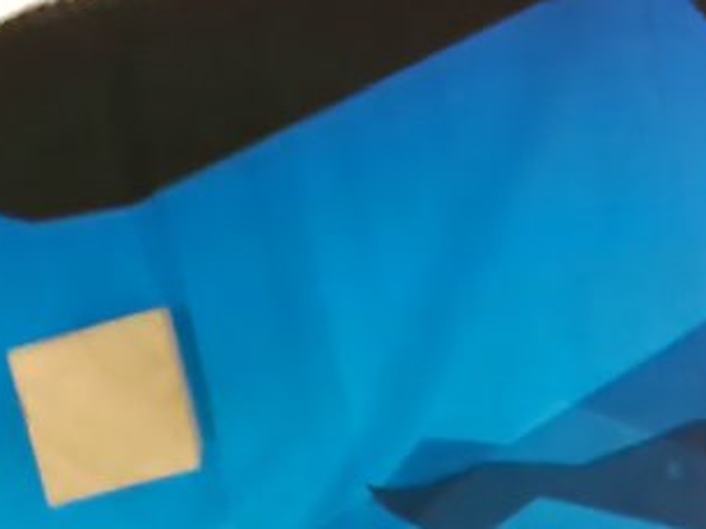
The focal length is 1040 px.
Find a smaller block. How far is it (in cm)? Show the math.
Pixel: (100, 378)
Edges: (28, 428), (186, 387)
Size in pixels = sqrt((186 - 28)**2 + (428 - 387)**2) = 163 px
Physical size ~ 6.0 cm
Depth = focal length * physical size / size in pixels = 1040 * 6.0 / 163 = 38.3 cm
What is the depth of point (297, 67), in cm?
42.1
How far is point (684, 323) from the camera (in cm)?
43.5
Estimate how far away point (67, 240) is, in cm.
42.8
